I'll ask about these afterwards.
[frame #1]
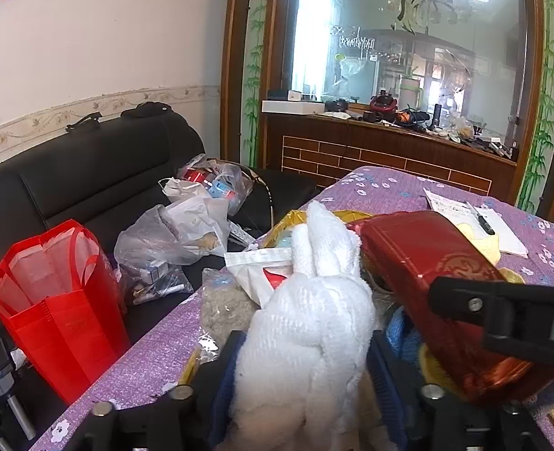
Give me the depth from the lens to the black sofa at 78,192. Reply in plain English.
The photo places the black sofa at 78,192 at a depth of 792 millimeters.

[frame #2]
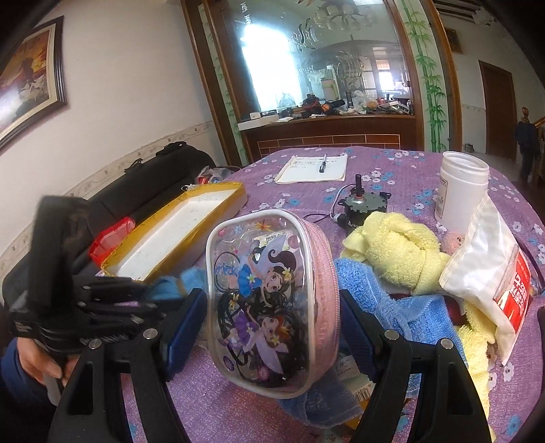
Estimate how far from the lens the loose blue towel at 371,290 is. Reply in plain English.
The depth of the loose blue towel at 371,290 is 109 millimeters.

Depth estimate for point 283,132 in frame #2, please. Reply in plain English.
In camera coordinates, point 283,132 in frame #2 has a depth of 1269 millimeters.

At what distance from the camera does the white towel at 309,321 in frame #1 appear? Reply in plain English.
The camera is separated from the white towel at 309,321 in frame #1 by 90 millimeters.

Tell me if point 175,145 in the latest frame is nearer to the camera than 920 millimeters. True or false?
false

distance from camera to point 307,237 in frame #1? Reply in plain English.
Looking through the camera, point 307,237 in frame #1 is about 140 millimeters away.

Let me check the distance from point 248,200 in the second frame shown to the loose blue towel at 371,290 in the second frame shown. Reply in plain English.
A string stretched from point 248,200 in the second frame shown to the loose blue towel at 371,290 in the second frame shown would measure 380 millimeters.

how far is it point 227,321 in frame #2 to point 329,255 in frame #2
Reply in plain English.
Point 227,321 in frame #2 and point 329,255 in frame #2 sit about 64 millimeters from each other.

